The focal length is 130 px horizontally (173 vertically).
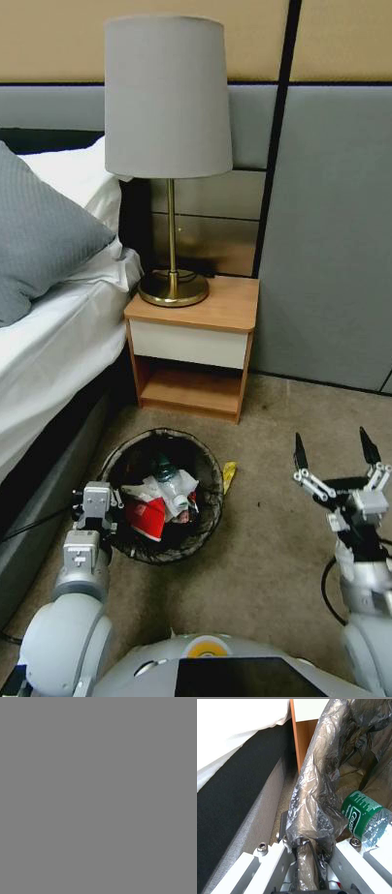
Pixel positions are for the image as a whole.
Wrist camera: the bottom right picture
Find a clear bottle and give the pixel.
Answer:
(375, 818)

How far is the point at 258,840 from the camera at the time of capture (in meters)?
0.462

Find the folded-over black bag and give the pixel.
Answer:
(315, 788)

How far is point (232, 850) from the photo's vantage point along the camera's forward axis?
35.4cm

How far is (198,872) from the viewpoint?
272 millimetres

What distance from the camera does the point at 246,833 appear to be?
0.392m

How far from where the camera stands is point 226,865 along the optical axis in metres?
0.330

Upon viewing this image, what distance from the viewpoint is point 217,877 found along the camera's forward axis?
30.9 centimetres

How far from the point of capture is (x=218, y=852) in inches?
12.48
